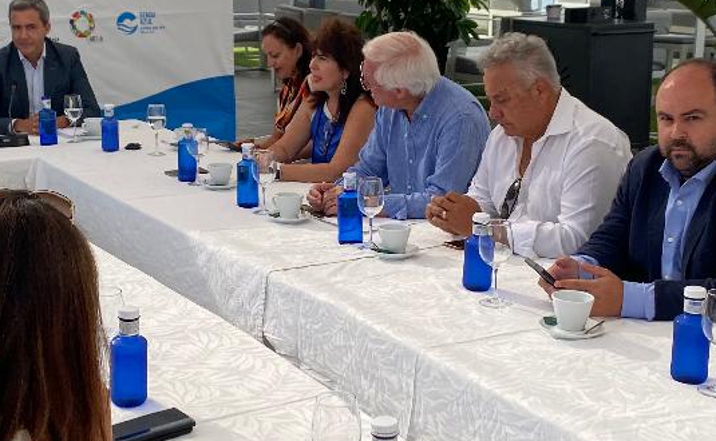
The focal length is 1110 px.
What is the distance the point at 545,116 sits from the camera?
11.5 ft

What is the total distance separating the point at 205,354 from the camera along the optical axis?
8.04 feet

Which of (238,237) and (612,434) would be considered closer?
(612,434)

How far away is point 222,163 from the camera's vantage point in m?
3.99

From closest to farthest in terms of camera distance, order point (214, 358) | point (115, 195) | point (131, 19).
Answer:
point (214, 358) → point (115, 195) → point (131, 19)

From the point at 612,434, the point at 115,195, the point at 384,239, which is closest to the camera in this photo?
the point at 612,434

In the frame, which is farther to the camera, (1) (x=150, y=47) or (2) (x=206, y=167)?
(1) (x=150, y=47)

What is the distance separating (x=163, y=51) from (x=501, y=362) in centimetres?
478

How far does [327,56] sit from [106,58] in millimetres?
2406

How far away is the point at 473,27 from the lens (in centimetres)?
929

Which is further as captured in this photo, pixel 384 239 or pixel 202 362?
pixel 384 239

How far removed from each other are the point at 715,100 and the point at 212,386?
148 cm

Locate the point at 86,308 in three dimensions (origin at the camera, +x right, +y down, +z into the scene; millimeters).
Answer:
(-335, 108, 1362)

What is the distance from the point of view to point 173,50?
6.76 m

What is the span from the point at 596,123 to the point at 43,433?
2.52 metres

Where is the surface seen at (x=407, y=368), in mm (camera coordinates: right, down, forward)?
(103, 317, 2470)

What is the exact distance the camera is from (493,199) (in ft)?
12.4

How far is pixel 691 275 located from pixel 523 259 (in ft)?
1.41

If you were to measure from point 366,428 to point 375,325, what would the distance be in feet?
1.51

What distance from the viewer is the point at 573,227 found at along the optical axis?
11.0ft

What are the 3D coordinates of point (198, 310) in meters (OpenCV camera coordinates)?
(-0.39, 0.22, 2.73)

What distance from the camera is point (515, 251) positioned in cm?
318

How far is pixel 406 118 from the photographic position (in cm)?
421
